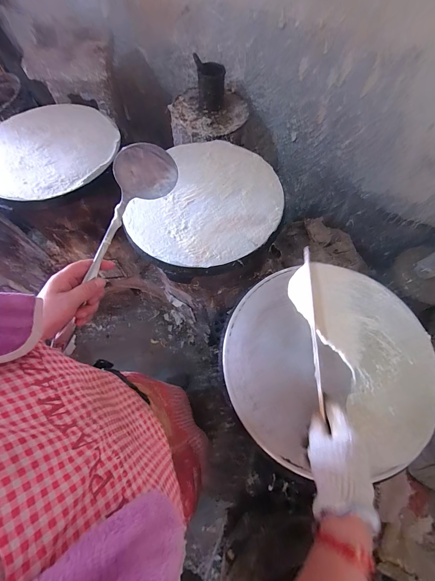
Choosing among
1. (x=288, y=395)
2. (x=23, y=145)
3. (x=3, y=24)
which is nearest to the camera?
(x=288, y=395)

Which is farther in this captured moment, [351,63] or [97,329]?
[97,329]

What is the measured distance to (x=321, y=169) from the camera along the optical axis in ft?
3.724

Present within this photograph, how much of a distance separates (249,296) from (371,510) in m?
0.359

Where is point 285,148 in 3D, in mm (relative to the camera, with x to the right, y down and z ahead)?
(289, -597, 1124)

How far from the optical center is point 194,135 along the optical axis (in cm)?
92.0

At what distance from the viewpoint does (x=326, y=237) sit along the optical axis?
1.329 metres

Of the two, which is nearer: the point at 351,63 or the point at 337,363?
the point at 337,363

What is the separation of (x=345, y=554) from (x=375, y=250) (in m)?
1.423

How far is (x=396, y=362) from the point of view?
0.484m

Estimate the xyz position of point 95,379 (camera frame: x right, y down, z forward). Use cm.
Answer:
(-14.1, 10.3, 32.0)

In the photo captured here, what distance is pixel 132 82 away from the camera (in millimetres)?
1101

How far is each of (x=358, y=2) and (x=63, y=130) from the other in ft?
2.916

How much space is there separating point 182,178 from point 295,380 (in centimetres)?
53.8

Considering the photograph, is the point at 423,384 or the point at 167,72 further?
the point at 167,72

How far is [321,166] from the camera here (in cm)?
111.9

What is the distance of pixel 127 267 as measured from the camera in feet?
3.627

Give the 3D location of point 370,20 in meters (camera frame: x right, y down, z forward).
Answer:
(0.423, -0.742, 0.725)

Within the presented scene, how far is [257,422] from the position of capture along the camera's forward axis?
0.465 meters

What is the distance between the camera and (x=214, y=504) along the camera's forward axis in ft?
3.824

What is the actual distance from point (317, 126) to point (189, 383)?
4.037 feet

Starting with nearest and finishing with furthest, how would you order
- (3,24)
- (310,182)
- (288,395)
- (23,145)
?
(288,395) → (23,145) → (310,182) → (3,24)

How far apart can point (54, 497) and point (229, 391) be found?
0.336m
